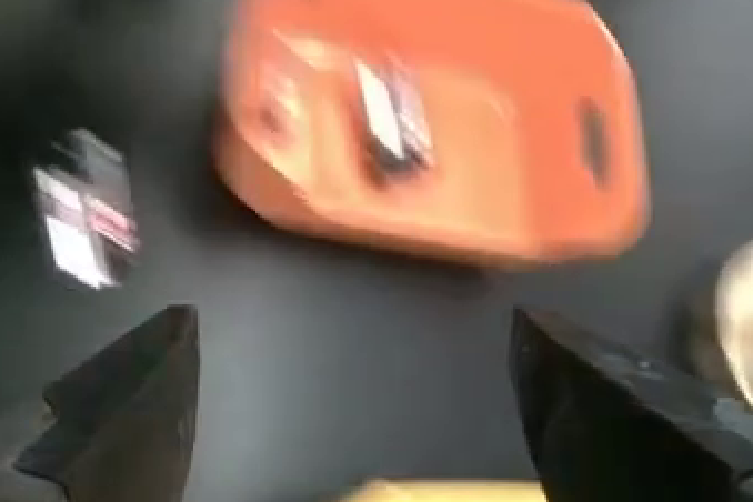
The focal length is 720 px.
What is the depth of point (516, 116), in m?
0.313
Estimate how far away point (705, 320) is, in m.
0.325
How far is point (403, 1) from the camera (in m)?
0.294
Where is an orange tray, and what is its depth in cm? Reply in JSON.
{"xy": [427, 92], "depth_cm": 31.2}
